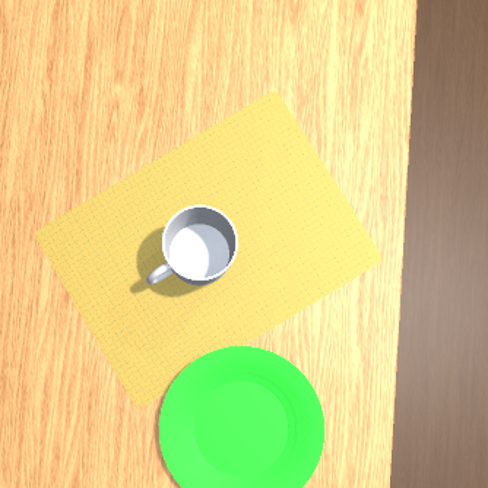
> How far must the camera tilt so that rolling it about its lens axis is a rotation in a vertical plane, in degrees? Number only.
80
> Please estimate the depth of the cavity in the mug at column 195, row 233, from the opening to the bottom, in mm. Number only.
95
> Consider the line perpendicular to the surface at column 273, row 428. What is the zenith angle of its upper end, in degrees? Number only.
0
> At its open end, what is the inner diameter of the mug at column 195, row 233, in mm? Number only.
91
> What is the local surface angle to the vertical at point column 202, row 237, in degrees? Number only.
90
